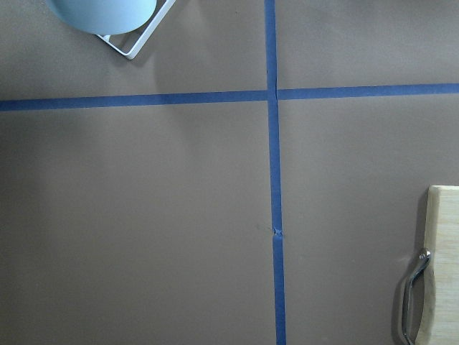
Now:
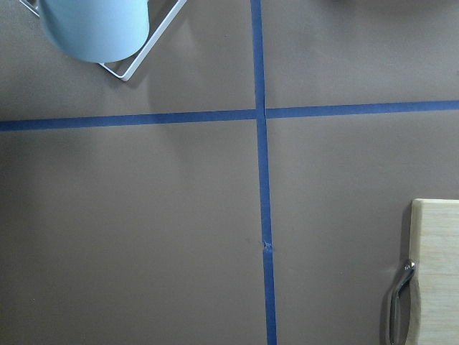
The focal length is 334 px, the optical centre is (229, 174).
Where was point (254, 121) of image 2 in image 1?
[266, 102]
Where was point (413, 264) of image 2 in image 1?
[428, 252]
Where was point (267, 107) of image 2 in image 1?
[279, 88]
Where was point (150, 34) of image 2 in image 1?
[156, 10]
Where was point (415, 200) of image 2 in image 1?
[432, 187]
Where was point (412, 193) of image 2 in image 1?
[428, 180]
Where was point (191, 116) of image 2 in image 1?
[199, 97]
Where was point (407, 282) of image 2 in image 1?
[422, 271]
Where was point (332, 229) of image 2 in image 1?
[345, 216]
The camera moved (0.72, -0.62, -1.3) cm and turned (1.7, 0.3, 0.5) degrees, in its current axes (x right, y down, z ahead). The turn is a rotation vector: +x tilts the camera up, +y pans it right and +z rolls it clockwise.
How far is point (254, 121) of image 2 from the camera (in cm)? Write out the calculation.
Same point in image 1: (266, 102)
Lens distortion: small
With the camera's turn undone = (266, 102) rotated by (-1.7, -0.3, -0.5) degrees = (263, 112)
Disparity in x = 263 - 254 = 9 px, too small to triangulate
Estimated depth ~ 33.6 cm
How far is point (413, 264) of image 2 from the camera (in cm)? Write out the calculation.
Same point in image 1: (428, 252)
Lens distortion: small
With the camera's turn undone = (428, 252) rotated by (-1.7, -0.3, -0.5) degrees = (428, 261)
Disparity in x = 428 - 413 = 15 px
Pixels from centre = 428 - 229 = 199 px
Depth = (focal length * move right - pixels from centre * move ahead) / disparity = (334 * 0.72 - 199 * (-1.3)) / 15 = (240.48 - (-258.7)) / 15 = 499.18 / 15 = 33.3 cm
